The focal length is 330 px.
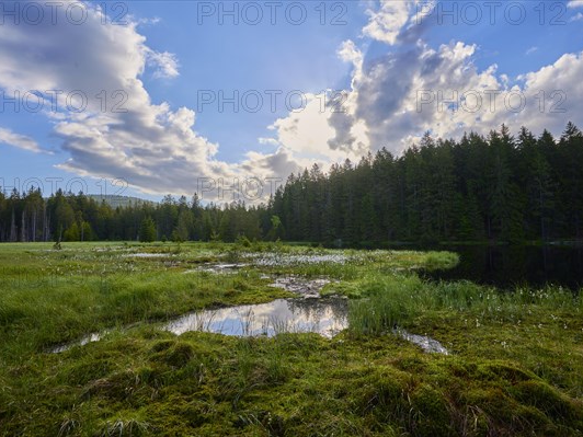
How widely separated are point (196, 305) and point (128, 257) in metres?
20.6

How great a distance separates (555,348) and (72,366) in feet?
28.1

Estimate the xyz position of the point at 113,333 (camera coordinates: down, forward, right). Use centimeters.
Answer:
(261, 756, -401)

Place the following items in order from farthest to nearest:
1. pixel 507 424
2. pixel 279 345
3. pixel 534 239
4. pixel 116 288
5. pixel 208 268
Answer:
pixel 534 239
pixel 208 268
pixel 116 288
pixel 279 345
pixel 507 424

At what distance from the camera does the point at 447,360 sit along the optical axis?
16.8ft

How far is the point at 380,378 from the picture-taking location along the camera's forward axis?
4420 mm

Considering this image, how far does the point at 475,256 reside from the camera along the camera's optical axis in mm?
31484

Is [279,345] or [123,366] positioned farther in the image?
[279,345]

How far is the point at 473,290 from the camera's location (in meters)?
11.3

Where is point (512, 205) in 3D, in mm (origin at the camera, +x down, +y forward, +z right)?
(-2079, 51180, 35598)

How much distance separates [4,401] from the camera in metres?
4.70

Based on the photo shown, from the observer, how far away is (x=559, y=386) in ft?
15.1

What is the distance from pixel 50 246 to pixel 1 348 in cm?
4522

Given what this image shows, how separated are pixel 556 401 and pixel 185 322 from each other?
8.57 m

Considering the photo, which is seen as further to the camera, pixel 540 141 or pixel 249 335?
pixel 540 141

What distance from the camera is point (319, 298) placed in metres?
12.8

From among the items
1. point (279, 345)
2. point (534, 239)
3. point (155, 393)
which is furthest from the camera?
point (534, 239)

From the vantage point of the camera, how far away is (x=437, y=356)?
219 inches

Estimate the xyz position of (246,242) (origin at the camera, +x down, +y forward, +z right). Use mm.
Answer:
(3134, 42371, -5777)

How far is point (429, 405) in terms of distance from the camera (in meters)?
3.91

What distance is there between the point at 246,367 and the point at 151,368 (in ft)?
4.82

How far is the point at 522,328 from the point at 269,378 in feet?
20.6

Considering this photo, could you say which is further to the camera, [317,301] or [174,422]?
[317,301]
